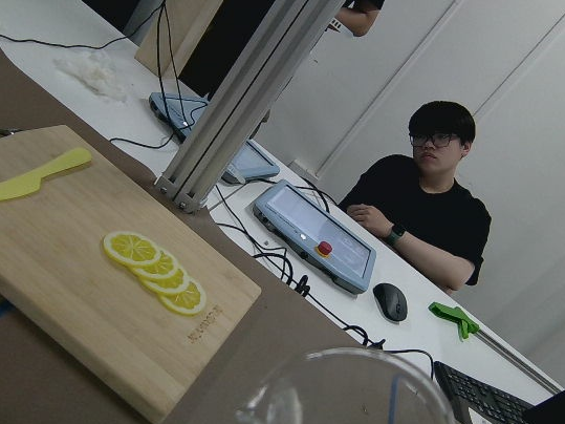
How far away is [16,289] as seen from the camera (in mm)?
405

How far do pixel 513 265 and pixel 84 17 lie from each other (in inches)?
87.37

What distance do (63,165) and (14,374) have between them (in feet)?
0.836

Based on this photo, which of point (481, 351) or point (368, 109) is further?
point (368, 109)

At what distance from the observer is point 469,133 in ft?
4.444

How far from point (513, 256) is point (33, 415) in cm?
250.3

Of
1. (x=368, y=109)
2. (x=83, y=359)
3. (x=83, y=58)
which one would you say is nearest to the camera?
(x=83, y=359)

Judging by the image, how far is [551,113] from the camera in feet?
7.241

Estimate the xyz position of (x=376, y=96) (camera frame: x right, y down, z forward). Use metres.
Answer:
(0.468, -0.575, 2.384)

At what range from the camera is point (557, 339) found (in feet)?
7.327

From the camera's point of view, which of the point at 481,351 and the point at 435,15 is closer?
the point at 481,351

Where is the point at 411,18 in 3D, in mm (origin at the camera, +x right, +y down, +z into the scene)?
(604, -907, 2242)

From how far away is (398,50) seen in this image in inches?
90.48

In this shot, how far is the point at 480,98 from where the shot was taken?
2266mm

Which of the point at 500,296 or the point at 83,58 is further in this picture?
the point at 500,296

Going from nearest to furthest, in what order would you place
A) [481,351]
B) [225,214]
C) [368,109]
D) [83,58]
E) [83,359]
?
[83,359] < [225,214] < [83,58] < [481,351] < [368,109]

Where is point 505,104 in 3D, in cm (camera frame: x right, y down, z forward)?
(105.3, -50.7, 224.2)

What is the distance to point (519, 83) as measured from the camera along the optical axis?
2202 mm

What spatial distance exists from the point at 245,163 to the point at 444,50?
61.05 inches

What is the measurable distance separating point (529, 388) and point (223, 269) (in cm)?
99.4

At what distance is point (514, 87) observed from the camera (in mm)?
2212

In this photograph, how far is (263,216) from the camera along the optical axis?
0.995 metres

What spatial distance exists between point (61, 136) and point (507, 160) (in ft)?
7.216
